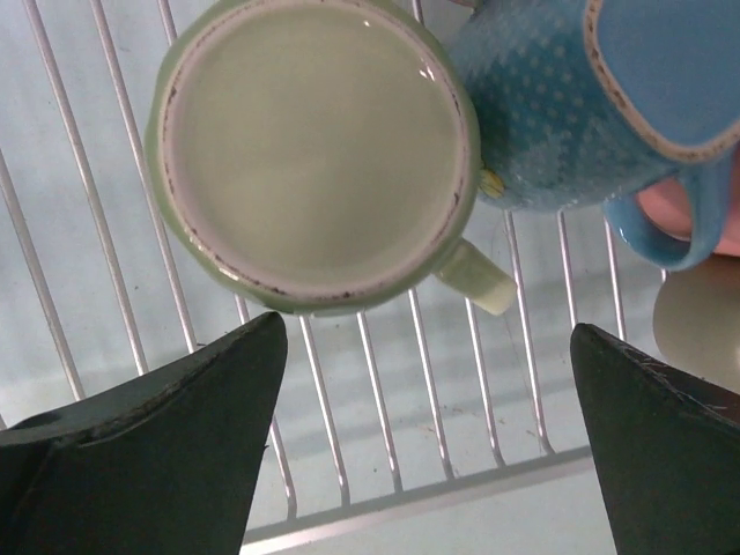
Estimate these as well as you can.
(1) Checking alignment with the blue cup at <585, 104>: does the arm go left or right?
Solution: Right, judging by the image.
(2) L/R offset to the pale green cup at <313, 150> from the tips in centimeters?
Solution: 2.6 centimetres left, roughly.
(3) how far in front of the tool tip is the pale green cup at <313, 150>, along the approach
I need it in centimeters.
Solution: 1.7 centimetres.
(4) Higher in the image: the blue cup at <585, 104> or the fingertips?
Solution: In the image, the blue cup at <585, 104> appears higher than the fingertips.
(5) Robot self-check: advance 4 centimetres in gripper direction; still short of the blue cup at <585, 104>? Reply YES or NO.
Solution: NO.
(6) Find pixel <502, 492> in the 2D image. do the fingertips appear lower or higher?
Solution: The fingertips are higher in the 2D image.
